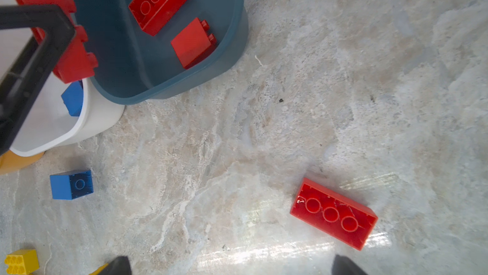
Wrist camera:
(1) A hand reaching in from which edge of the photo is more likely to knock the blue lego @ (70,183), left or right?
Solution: left
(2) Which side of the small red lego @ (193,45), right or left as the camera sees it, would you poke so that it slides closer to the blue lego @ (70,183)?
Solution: right
